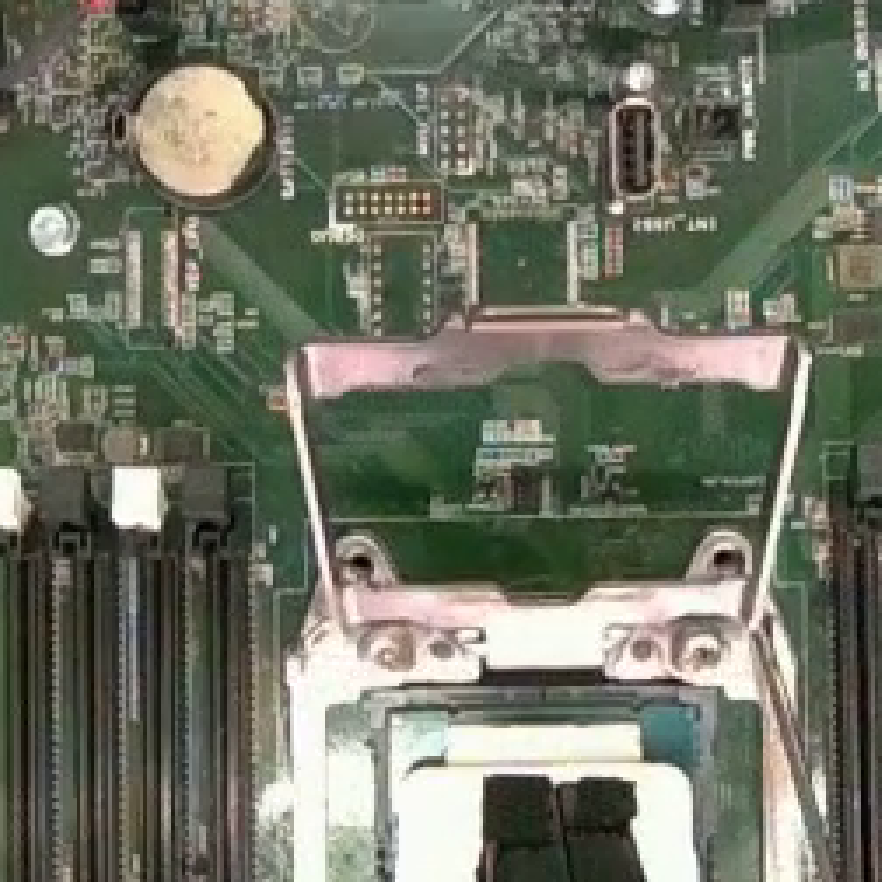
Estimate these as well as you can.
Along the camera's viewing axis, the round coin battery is 20.9 cm out.
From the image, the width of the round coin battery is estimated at 2.2 cm.
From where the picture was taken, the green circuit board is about 21.5 cm away.
